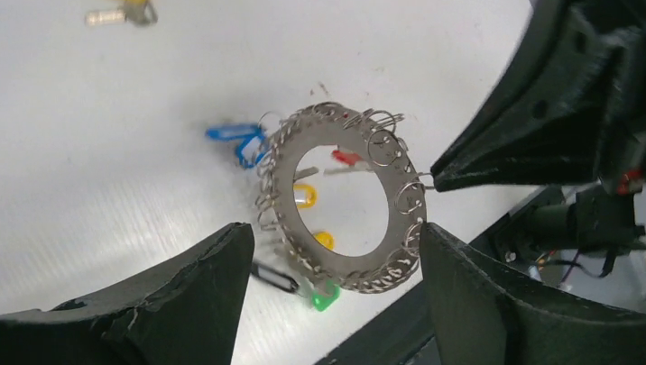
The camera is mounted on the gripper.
Tell me which of the surface at (541, 262) and the surface at (62, 55) is more distant from the lens.
Answer:
The surface at (541, 262).
what is distance of the surface at (467, 34) to the camera
Measure in centimetres.
Answer:
55.6 cm.
distance from camera to the surface at (135, 121)? Measure in centimetres.
Answer:
31.4 cm.
From the camera, how far is the surface at (640, 267)? Measure in centimetres.
Answer:
68.6 cm.
Report the point-to-point distance between the surface at (467, 34) and the surface at (135, 121). Measure in centimetres.
Answer:
46.3 cm.
Could you estimate how far the surface at (124, 356) is from the camera? Measure in centimetres.
Answer:
6.4 cm.
From this vantage point, how far off is the surface at (632, 120)? Measure in centimetres.
Answer:
15.5 cm.
